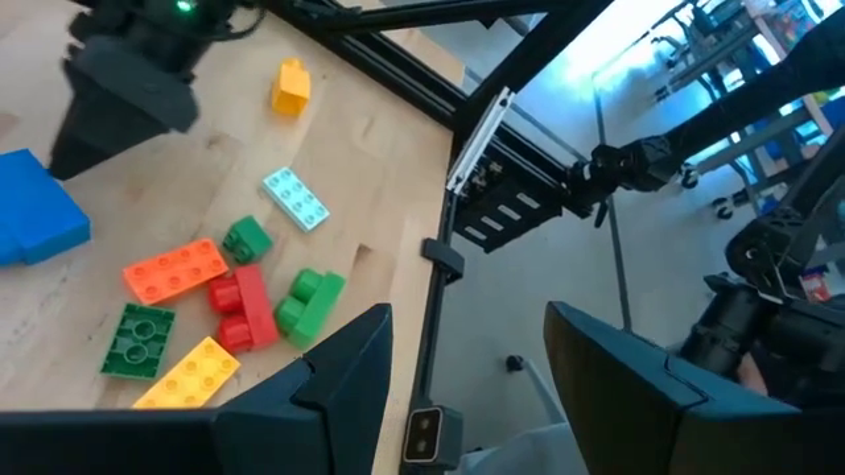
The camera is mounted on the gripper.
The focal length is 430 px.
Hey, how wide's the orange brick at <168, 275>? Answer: About 1.3 inches.
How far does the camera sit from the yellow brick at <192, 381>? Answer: About 11.4 inches.
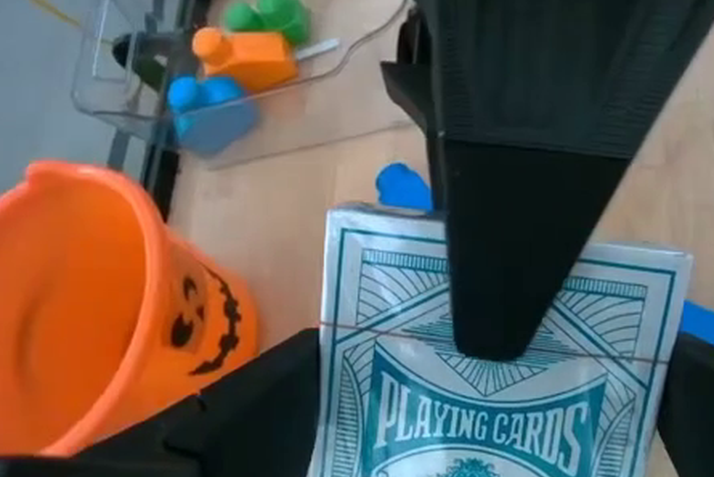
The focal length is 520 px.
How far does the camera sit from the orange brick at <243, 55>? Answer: About 16.4 inches.
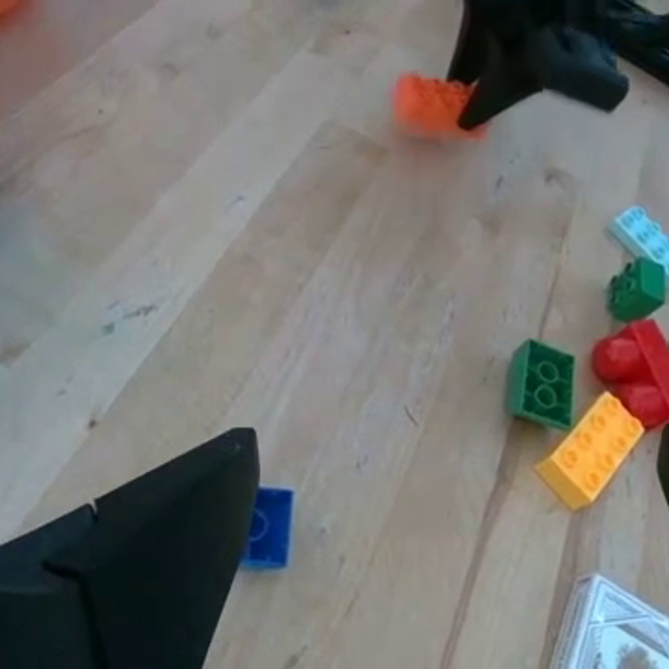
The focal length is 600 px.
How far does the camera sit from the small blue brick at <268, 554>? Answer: About 9.7 inches.
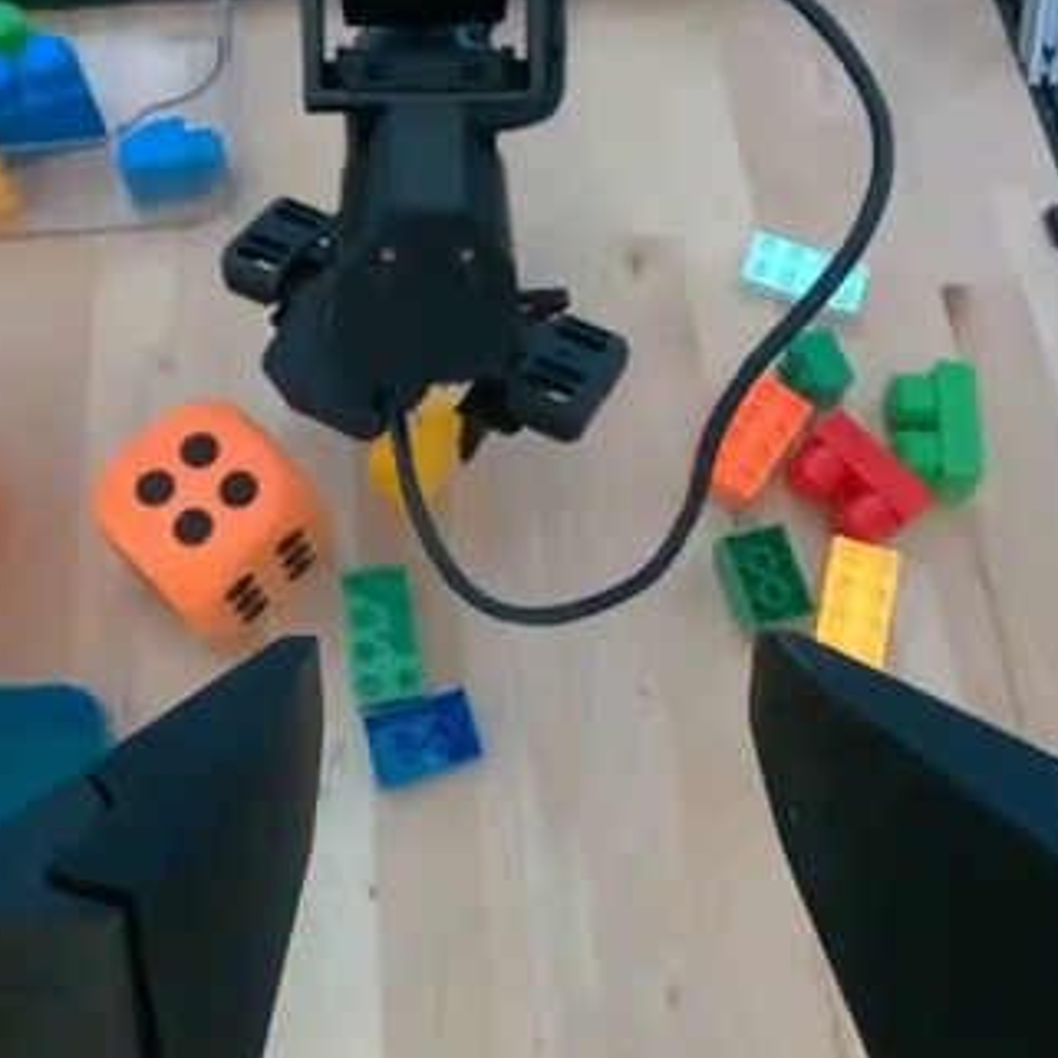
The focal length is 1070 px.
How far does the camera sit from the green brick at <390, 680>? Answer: About 19.0 inches.
